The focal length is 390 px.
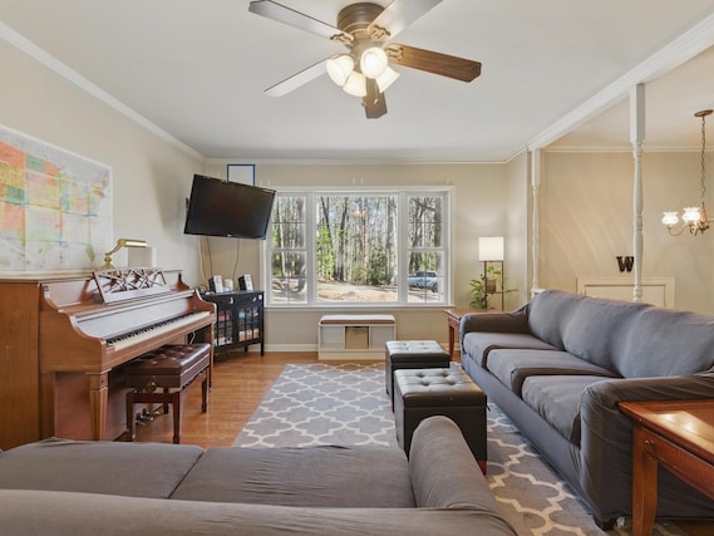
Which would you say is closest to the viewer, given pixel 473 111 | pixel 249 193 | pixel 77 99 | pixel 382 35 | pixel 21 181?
pixel 382 35

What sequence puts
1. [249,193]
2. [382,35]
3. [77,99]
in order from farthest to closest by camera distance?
[249,193]
[77,99]
[382,35]

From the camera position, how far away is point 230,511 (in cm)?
73

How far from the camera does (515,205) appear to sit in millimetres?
4925

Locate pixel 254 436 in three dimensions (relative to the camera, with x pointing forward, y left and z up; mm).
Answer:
(2695, 709, -1161)

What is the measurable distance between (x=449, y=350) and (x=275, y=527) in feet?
13.9

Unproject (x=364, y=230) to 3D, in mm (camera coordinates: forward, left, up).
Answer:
(5292, -103, 509)

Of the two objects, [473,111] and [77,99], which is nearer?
[77,99]

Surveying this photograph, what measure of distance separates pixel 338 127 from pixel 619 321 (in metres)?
2.91

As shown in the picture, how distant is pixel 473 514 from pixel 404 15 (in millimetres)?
1813

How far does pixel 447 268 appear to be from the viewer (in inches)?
206

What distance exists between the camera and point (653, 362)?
2.13 m

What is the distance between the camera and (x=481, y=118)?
366cm

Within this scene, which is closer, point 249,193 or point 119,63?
point 119,63

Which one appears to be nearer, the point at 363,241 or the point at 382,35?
the point at 382,35

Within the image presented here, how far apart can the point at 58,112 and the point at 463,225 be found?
4290 mm

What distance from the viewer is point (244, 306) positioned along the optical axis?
473 centimetres

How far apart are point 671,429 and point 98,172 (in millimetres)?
3809

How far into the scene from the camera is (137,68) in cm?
268

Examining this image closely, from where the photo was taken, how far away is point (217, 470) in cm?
138

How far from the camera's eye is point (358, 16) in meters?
1.95

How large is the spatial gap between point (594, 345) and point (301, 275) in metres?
3.57

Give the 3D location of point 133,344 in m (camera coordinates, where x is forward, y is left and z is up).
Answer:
(2.37, 1.35, -0.46)
